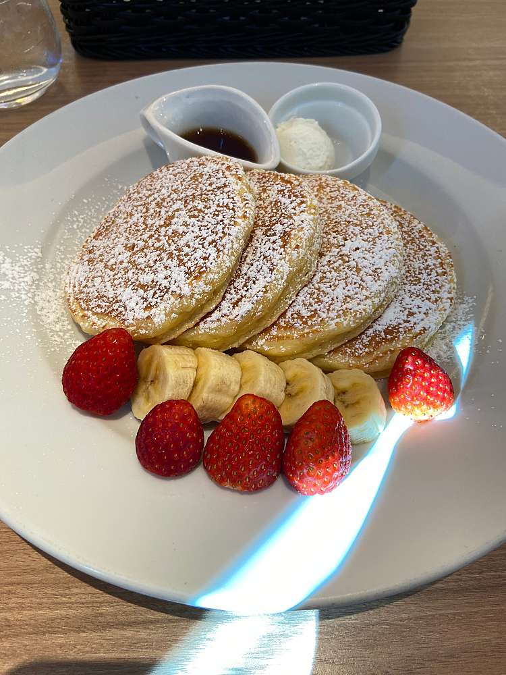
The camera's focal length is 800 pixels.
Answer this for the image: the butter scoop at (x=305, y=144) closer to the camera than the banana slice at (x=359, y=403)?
no
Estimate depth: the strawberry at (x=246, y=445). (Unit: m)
about 0.305 m
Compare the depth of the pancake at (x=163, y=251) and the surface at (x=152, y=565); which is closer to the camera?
the surface at (x=152, y=565)
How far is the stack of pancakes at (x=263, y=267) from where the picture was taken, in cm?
about 34.7 cm
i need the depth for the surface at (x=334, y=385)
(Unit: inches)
about 13.5 in
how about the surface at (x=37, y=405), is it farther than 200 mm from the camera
yes
